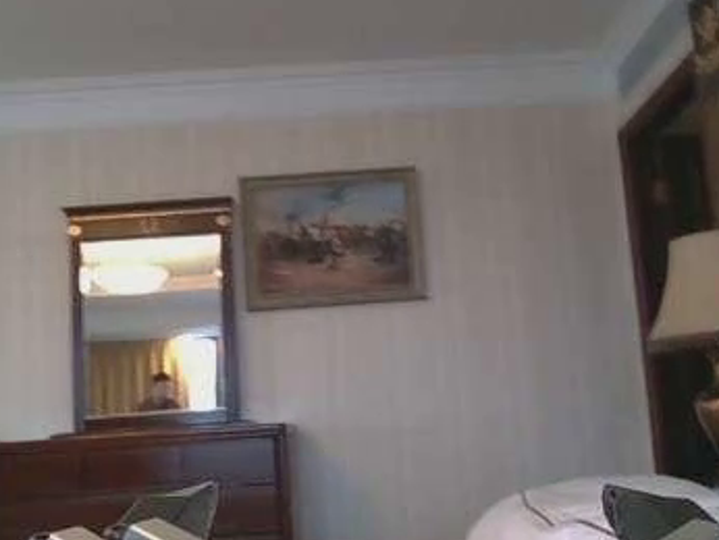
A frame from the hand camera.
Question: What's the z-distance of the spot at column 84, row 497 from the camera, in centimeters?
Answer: I'd say 281.6 centimeters.

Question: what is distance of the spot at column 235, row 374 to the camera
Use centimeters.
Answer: Roughly 331.3 centimeters.

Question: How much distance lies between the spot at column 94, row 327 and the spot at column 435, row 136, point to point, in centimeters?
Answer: Roughly 164.5 centimeters in a straight line.

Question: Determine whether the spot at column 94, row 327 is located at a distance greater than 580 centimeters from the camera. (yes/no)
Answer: No.

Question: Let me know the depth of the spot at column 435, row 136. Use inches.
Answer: Looks like 139.9 inches.

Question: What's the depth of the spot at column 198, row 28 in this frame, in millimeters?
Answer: Looks like 3191 millimeters.

